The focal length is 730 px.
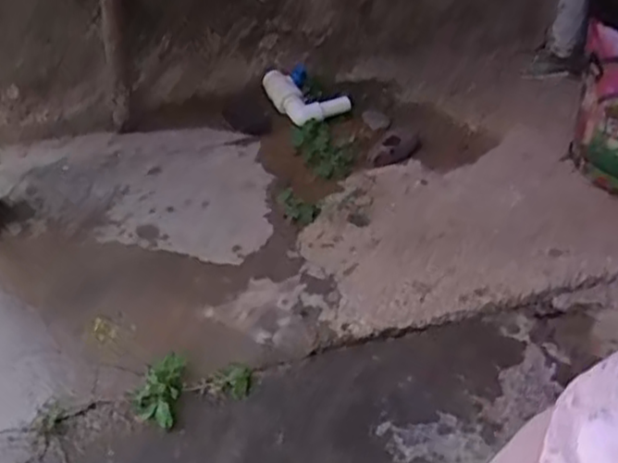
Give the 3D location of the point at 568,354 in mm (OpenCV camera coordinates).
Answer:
(287, 135, 823)

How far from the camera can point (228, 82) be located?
126.1 cm

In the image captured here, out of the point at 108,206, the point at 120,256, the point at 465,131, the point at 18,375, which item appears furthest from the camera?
the point at 465,131

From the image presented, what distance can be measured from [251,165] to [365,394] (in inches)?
18.32

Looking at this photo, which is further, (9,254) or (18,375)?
(9,254)

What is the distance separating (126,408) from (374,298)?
0.30m

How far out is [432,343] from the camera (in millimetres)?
834

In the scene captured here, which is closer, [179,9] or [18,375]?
[18,375]

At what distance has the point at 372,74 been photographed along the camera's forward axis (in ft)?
4.50

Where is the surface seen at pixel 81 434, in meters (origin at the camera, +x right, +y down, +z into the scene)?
(-0.230, 0.206, 0.741)

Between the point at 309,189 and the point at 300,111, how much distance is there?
0.16m

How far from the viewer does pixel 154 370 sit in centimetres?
77.1

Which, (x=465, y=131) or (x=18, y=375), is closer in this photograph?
(x=18, y=375)

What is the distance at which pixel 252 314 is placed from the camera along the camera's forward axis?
852 millimetres

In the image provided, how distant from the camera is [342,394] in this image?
0.78 m

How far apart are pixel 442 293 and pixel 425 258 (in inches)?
2.54

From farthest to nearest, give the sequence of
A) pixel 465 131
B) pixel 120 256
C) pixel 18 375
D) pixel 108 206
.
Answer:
pixel 465 131
pixel 108 206
pixel 120 256
pixel 18 375

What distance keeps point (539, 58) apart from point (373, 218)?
2.217 feet

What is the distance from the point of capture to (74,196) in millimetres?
1007

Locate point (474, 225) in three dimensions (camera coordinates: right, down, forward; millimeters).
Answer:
(214, -8, 955)

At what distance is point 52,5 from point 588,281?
33.97 inches

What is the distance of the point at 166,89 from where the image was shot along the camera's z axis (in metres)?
1.24

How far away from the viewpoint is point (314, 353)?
32.34 inches
